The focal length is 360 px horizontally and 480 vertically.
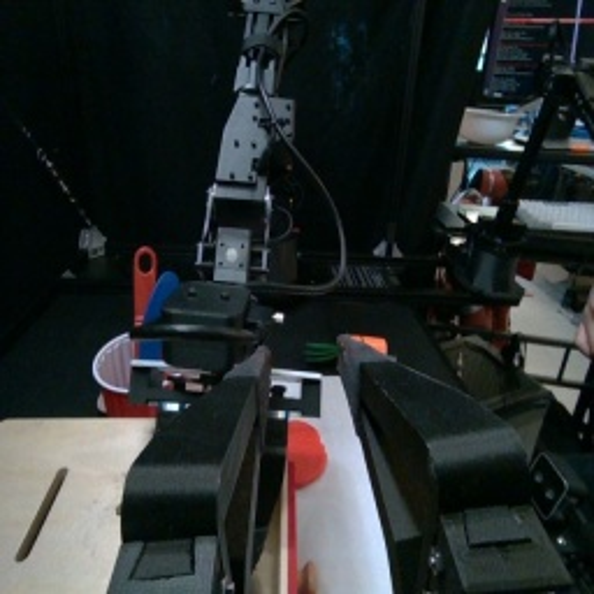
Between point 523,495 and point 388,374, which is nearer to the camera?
point 523,495

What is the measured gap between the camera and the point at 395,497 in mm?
107

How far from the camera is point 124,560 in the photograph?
0.068 metres

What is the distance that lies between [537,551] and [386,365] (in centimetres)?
5.2

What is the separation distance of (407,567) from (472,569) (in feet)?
0.128

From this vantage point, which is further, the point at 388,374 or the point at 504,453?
the point at 388,374

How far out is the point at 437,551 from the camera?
73mm

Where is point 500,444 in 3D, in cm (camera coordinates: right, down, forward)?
(4.1, 2.2, 7.3)

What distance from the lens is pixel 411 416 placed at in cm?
8.3

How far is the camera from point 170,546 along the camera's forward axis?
69 millimetres

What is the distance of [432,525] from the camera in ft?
0.245

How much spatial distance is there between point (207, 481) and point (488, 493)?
0.056 m

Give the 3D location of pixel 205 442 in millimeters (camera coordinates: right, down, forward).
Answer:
(-21, 23, 81)

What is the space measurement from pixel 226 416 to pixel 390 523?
0.172ft

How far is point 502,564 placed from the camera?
6.4 centimetres

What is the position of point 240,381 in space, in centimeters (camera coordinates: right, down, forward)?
(-1.8, 1.8, 11.0)

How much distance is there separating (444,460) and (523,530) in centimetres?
1.7

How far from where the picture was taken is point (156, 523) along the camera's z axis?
0.227 ft

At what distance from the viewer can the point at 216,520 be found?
69 millimetres
